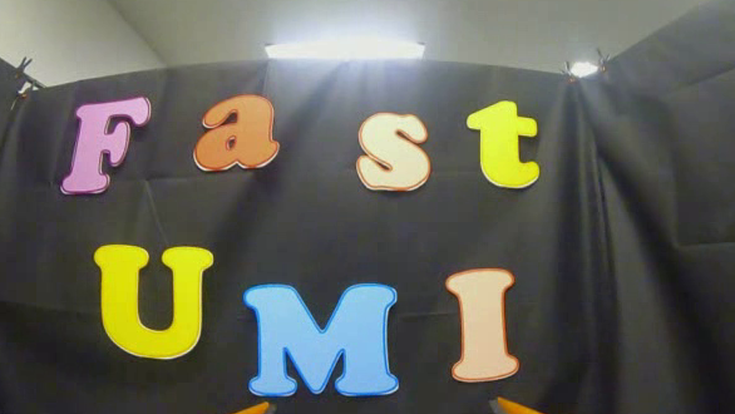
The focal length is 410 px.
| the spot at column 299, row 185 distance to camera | 92.5 centimetres |
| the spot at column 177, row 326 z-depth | 81.2 centimetres |
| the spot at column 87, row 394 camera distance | 73.4 centimetres |
